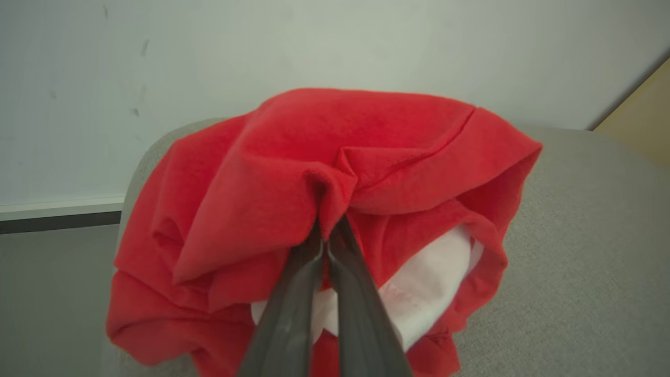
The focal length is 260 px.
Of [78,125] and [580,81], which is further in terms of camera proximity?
[580,81]

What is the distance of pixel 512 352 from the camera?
0.12 meters

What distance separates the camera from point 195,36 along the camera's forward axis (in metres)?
0.31

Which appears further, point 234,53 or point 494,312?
point 234,53

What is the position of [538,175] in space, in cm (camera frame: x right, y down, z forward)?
(18.5, -3.2, 22.2)

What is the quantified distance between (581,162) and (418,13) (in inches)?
11.21

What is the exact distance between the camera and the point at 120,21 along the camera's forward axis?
0.27 meters

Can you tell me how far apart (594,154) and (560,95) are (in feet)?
1.23

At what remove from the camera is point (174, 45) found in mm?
307

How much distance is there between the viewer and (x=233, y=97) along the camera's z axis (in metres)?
0.38

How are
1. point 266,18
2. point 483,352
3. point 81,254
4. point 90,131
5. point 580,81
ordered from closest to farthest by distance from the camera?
point 483,352 → point 266,18 → point 90,131 → point 81,254 → point 580,81

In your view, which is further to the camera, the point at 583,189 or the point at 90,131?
the point at 90,131

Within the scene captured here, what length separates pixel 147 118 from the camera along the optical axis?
369 millimetres

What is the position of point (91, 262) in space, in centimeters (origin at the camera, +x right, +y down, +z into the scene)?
(-42.8, 9.1, 43.0)

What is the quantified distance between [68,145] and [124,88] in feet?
0.47

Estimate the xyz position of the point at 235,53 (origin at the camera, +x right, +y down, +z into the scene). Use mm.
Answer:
(-132, -211, 332)

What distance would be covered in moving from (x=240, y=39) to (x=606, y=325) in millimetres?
445

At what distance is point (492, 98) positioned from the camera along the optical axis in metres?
0.50

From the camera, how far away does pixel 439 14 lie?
35.4 centimetres

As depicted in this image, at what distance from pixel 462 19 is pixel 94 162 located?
62.4cm

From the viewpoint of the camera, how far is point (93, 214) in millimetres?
461

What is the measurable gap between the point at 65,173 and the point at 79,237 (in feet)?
0.41

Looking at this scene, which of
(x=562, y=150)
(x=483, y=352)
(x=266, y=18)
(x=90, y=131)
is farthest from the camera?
(x=90, y=131)
